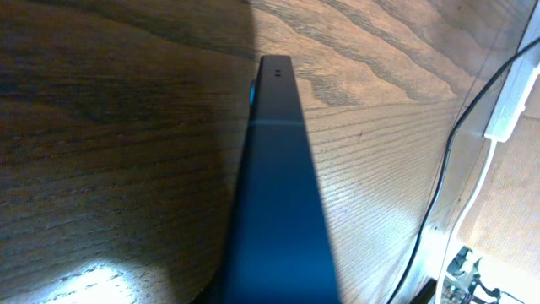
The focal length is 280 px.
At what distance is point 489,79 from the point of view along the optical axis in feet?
1.005

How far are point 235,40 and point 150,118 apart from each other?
0.033 m

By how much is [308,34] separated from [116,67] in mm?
64

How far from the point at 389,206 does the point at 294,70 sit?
0.546 feet

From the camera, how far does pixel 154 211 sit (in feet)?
0.264

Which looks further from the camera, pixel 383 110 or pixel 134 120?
pixel 383 110

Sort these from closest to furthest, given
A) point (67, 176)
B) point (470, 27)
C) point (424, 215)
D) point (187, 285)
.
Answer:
point (67, 176), point (187, 285), point (470, 27), point (424, 215)

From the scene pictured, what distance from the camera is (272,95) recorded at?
2.58 inches

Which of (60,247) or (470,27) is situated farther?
(470,27)

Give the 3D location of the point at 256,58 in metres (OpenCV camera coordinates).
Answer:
(-0.005, -0.030, 0.086)

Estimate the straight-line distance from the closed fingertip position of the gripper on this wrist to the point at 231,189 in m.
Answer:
0.025

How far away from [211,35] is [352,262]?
0.190 meters

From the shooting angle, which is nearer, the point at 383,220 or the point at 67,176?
the point at 67,176

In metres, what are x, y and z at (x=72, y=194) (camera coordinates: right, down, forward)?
(-0.048, 0.010, 0.064)

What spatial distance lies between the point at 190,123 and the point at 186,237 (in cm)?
3.9

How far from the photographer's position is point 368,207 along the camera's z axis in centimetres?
19.1

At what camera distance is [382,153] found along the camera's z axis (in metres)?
0.175

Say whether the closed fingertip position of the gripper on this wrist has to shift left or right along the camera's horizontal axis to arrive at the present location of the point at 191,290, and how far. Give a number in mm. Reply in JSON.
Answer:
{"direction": "left", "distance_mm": 29}

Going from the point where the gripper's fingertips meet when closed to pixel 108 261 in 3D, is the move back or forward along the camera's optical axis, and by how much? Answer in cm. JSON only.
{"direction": "back", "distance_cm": 1.9}

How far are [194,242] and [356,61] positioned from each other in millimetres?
101

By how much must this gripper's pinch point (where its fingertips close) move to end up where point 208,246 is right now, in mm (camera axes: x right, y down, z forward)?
(-22, 0, 5)

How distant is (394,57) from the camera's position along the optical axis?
144 millimetres

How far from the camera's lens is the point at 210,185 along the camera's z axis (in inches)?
3.58

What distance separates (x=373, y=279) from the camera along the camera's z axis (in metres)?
0.261

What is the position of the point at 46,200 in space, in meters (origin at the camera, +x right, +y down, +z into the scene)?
(-0.051, 0.011, 0.061)

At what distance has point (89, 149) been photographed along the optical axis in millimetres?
63

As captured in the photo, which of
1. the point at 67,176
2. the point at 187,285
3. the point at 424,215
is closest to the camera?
the point at 67,176
